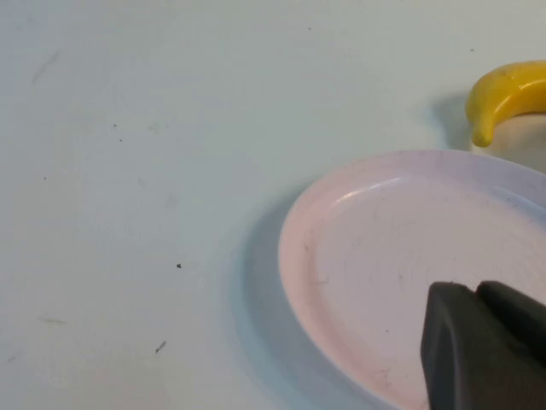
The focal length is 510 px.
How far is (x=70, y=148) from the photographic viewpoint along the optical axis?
0.372m

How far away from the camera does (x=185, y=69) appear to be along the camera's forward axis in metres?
0.460

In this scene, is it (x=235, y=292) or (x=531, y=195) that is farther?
(x=531, y=195)

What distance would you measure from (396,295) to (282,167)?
0.412ft

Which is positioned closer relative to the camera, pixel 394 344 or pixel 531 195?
pixel 394 344

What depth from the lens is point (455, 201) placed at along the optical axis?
1.035ft

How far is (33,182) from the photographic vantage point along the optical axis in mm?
345

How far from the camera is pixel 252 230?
1.001 feet

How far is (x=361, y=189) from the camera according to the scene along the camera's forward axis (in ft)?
1.047

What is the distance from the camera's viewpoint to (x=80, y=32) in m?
0.524

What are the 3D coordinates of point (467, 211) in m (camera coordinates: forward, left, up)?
(0.309, -0.118, 0.000)

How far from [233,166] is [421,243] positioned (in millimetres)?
135

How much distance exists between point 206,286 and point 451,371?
204 millimetres

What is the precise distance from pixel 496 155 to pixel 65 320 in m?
0.290

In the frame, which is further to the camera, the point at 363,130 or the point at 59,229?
the point at 363,130

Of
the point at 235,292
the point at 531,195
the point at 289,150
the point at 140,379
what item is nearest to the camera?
the point at 140,379

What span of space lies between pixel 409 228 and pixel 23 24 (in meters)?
0.464

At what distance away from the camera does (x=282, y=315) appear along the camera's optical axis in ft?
0.849

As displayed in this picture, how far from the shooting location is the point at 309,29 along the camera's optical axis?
1.701 feet

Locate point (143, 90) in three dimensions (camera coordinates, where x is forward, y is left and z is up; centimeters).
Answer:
(43.4, 10.6, 10.2)

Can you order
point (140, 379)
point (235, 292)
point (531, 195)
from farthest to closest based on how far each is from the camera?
point (531, 195)
point (235, 292)
point (140, 379)

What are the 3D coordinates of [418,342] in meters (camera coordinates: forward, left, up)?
(0.243, -0.070, -0.062)

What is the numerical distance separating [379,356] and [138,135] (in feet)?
0.790
